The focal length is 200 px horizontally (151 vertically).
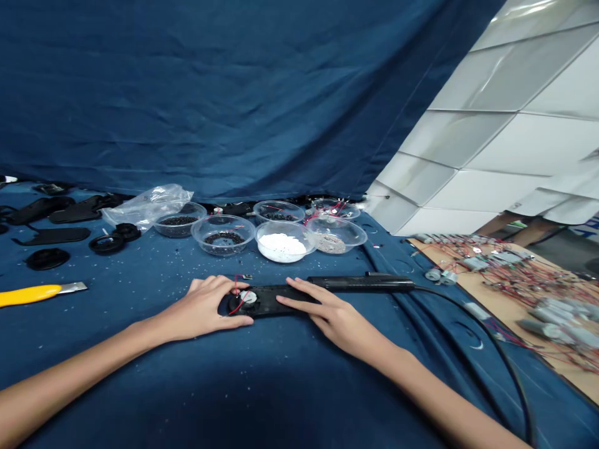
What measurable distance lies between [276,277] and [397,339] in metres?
0.23

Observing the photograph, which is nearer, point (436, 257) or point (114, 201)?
point (114, 201)

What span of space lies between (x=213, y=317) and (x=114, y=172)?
1.834 feet

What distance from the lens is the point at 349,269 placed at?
0.48 m

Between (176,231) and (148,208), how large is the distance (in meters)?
0.12

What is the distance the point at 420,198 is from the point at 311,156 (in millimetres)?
313

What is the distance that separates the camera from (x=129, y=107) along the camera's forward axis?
0.34 meters

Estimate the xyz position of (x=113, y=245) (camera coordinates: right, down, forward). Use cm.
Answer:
(-38.7, 5.9, 33.1)

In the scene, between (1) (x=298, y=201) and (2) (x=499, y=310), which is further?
(1) (x=298, y=201)

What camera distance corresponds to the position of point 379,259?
21.05 inches

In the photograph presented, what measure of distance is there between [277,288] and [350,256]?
0.24 meters

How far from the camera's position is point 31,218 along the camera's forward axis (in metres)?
0.32

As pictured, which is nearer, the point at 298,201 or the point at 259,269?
the point at 259,269

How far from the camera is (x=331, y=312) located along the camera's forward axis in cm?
27.9

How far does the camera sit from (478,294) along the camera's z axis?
515 millimetres

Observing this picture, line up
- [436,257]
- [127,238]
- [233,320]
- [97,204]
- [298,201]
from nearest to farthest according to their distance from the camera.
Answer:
[233,320]
[127,238]
[97,204]
[436,257]
[298,201]

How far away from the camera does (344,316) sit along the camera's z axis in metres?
0.28

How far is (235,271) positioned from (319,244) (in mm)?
229

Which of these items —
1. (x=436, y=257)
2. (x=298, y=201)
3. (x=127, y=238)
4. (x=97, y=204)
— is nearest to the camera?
(x=127, y=238)

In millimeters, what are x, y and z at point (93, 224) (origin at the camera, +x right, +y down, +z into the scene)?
(-500, 1, 373)

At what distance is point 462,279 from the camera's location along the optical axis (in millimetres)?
549

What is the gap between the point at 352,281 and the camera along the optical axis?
15.81 inches

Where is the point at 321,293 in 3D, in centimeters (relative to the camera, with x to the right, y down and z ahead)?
(2.9, 13.9, 31.4)
